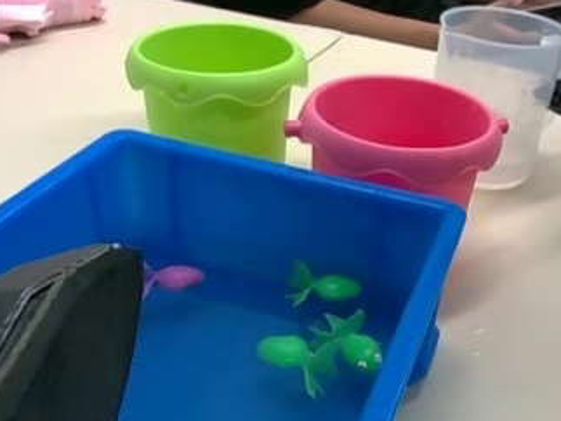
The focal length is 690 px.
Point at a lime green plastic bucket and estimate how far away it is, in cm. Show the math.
Location: (217, 82)
Edges: (128, 63), (289, 99)
Span in the image = √((289 − 128)² + (99 − 63)²) = 165 px
True span ≈ 10.0 cm
Depth = focal length × true span ÷ span in the image = 690 × 10.0 ÷ 165 = 41.8 cm
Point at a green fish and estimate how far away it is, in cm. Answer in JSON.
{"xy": [332, 287], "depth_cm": 33.3}
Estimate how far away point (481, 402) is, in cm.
31.9
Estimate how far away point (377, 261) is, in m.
0.328
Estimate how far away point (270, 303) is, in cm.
34.7
